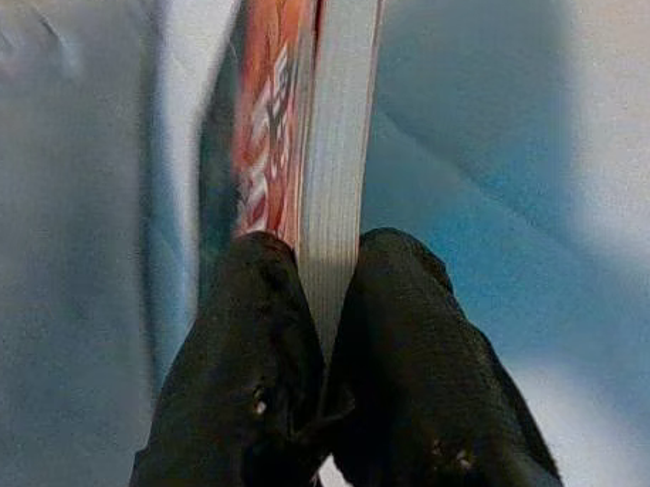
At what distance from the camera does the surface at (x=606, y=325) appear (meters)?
0.154

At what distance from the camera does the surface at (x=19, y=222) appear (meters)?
0.276

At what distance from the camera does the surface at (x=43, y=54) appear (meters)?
0.312

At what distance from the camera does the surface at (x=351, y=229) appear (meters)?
0.079

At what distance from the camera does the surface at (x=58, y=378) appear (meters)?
0.270

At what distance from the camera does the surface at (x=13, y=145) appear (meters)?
0.286

